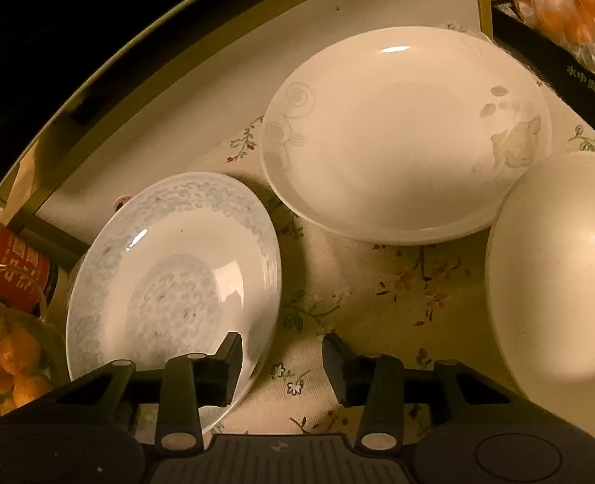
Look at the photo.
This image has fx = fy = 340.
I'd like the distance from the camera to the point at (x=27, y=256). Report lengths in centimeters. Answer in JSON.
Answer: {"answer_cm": 23.4}
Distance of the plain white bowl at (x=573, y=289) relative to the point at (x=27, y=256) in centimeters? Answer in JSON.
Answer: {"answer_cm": 38.9}
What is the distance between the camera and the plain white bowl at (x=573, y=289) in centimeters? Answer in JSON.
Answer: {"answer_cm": 12.3}
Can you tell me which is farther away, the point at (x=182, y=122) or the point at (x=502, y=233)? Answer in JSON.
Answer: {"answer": "point at (x=182, y=122)"}
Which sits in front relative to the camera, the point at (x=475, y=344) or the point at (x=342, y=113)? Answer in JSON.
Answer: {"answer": "point at (x=475, y=344)"}
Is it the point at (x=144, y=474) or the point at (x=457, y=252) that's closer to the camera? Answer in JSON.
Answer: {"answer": "point at (x=144, y=474)"}
